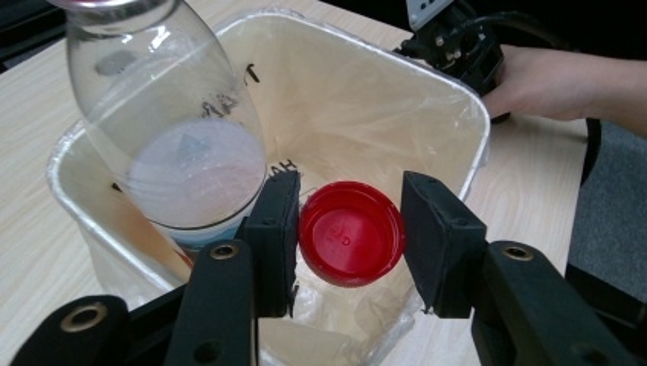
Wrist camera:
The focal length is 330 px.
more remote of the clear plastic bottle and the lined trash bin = lined trash bin
